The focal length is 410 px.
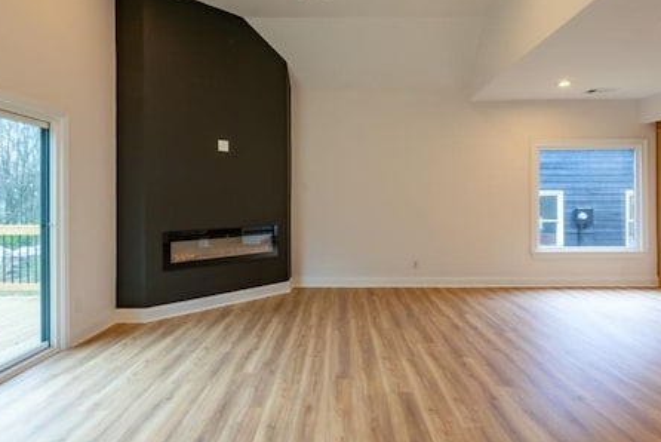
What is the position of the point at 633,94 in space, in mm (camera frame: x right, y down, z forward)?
(3862, -1639, 5399)

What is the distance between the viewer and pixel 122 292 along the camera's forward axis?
4.00m

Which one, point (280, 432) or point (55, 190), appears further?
point (55, 190)

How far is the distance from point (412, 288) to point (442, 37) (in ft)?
10.6

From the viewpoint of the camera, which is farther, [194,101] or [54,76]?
[194,101]

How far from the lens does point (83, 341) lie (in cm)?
348

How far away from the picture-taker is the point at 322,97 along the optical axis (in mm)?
5751

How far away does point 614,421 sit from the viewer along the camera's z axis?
7.96 feet

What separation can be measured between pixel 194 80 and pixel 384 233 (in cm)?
320

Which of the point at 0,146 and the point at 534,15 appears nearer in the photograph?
the point at 0,146

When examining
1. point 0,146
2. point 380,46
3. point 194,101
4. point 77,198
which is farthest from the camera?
point 380,46

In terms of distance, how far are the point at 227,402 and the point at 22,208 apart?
6.84 feet

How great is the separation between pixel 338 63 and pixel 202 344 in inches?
149

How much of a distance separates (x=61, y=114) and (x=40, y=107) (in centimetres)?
23

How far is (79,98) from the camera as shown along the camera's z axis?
3314 millimetres

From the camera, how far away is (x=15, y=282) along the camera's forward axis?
2.94 m

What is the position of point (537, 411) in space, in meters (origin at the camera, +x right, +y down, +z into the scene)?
(1.17, 1.07, 2.51)

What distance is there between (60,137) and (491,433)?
11.7ft

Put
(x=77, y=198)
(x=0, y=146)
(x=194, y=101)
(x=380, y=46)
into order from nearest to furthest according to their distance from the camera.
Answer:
(x=0, y=146)
(x=77, y=198)
(x=194, y=101)
(x=380, y=46)

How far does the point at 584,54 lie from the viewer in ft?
12.1

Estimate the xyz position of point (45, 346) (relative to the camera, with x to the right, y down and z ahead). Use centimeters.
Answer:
(-224, 97, 321)

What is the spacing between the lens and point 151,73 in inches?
152

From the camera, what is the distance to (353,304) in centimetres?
488
